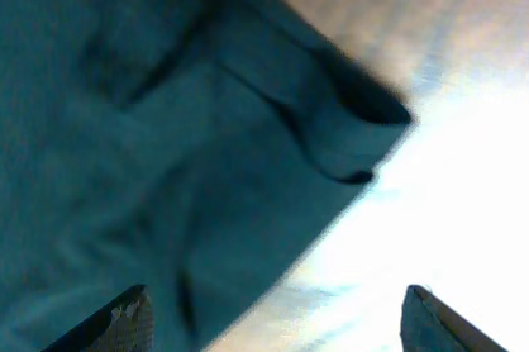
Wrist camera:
(1) What planar nudge makes the fingers point straight at the grey garment seen at x=134, y=133 in centimeters?
Solution: left 6.9 centimeters; up 0.4 centimeters
(2) Would moving the gripper 20 centimeters in its pointing direction leave it still before the grey garment seen at x=134, y=133?
Solution: no
